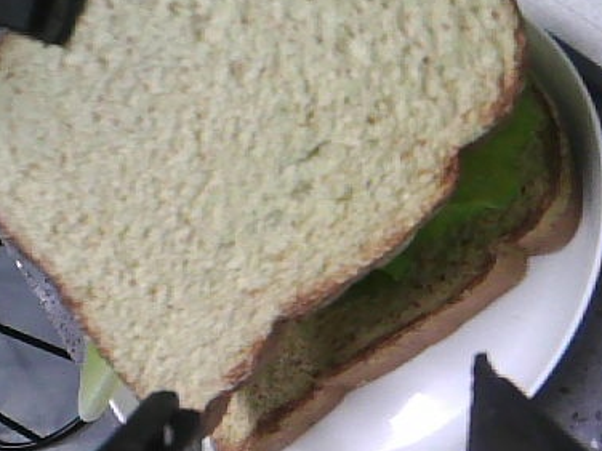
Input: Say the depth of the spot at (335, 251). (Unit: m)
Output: about 0.190 m
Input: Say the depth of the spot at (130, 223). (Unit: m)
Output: about 0.201 m
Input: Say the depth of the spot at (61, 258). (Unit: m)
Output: about 0.206 m
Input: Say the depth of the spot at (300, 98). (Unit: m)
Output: about 0.188 m
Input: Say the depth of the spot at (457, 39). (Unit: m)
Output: about 0.183 m
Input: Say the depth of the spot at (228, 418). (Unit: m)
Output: about 0.240 m
